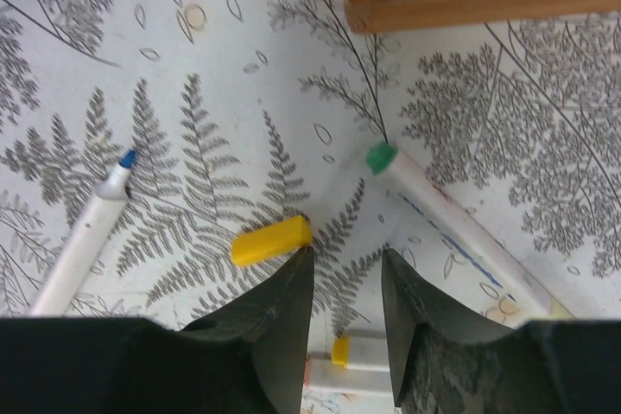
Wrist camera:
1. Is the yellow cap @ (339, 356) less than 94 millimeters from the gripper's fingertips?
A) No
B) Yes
B
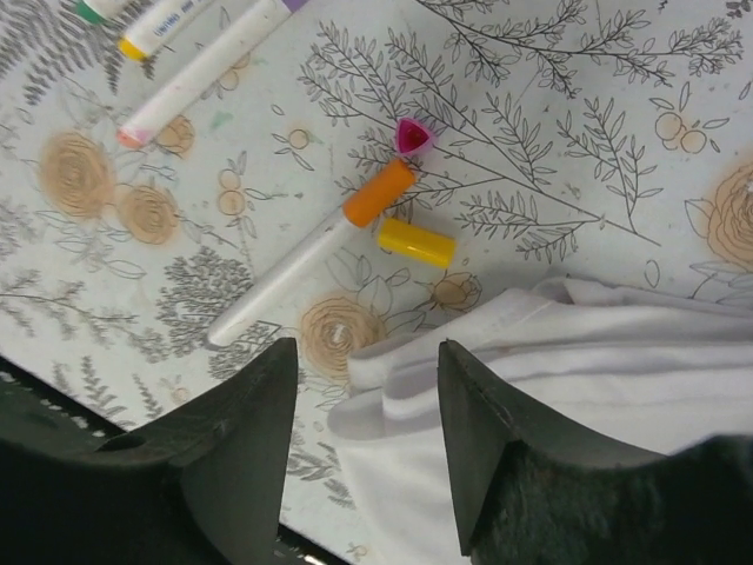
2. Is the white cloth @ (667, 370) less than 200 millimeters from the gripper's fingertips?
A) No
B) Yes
B
